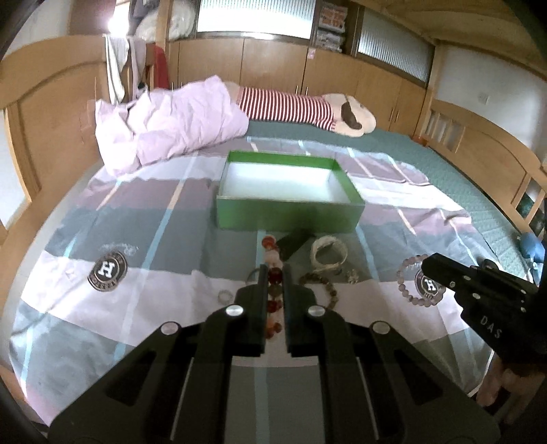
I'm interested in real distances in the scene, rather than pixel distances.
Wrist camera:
<question>Report the point-to-point distance between the point at column 196, row 306 and the point at column 352, row 103. Reply in plain English.</question>
<answer>The point at column 196, row 306 and the point at column 352, row 103 sit about 46.4 inches from each other.</answer>
<question>What's the camera's distance to the point at column 436, row 238? Reply in plain English.</question>
<answer>The estimated depth of the point at column 436, row 238 from the camera is 16.9 inches.</answer>
<question>Between the point at column 256, row 203 and the point at column 324, row 74, what's closest to the camera? Reply in plain English.</question>
<answer>Of the point at column 256, row 203 and the point at column 324, row 74, nearest the camera position is the point at column 256, row 203.</answer>
<question>How far away does the point at column 281, row 181 sit from the point where this was shot? Reply in plain English.</question>
<answer>In this image, the depth of the point at column 281, row 181 is roughly 20.8 inches.</answer>
<question>From the camera, how far is the point at column 196, row 306? Reply in plain English.</question>
<answer>The camera sees the point at column 196, row 306 at a depth of 10.1 inches.</answer>
<question>Could you estimate how far the point at column 97, row 199 is from the camera? Reply in plain English.</question>
<answer>Relative to the camera, the point at column 97, row 199 sits at a depth of 15.4 inches.</answer>
<question>Could you tell me how far apart the point at column 436, row 238 and the point at column 97, row 199 really are? Reply in plain English.</question>
<answer>Taking depth into account, the point at column 436, row 238 and the point at column 97, row 199 are 34.7 inches apart.</answer>
<question>Is the point at column 352, row 103 at less than 50 inches from the camera? Reply YES or NO.</question>
<answer>YES.</answer>
